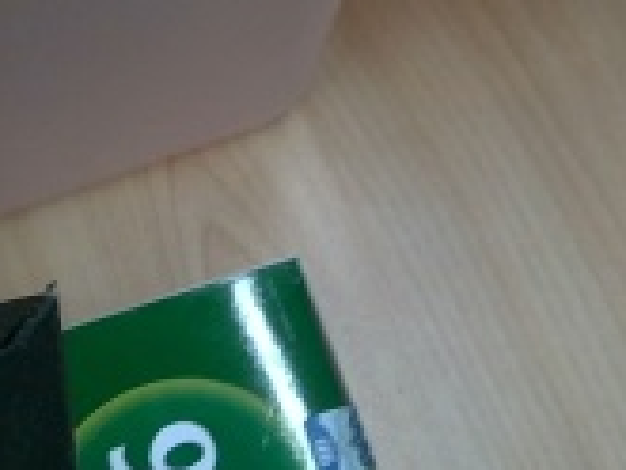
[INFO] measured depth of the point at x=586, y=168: 27.5 cm
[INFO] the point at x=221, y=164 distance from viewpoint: 25.7 cm
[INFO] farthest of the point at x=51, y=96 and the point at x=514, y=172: the point at x=514, y=172
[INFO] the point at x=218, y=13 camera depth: 17.2 cm
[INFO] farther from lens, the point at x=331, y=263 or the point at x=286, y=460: the point at x=331, y=263
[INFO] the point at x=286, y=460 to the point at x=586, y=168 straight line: 16.3 cm
